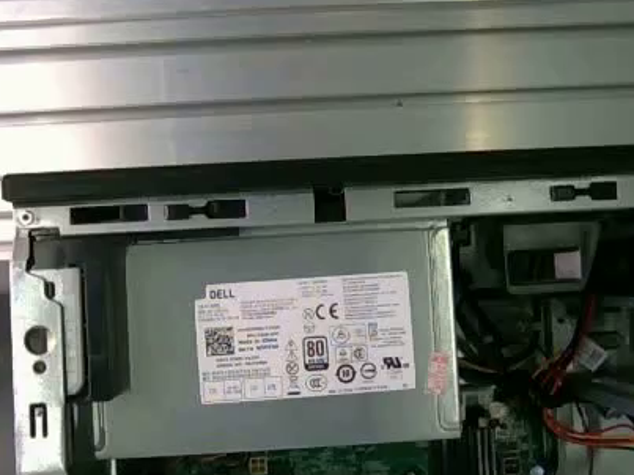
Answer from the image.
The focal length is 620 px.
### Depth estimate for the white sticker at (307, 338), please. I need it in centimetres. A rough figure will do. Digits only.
22

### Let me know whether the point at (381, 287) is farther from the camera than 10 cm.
yes

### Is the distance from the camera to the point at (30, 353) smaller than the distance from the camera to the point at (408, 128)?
yes

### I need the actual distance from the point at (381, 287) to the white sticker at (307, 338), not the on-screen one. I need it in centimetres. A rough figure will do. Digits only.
3

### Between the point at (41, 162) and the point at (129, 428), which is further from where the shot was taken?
point at (41, 162)

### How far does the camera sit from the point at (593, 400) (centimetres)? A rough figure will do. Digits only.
33

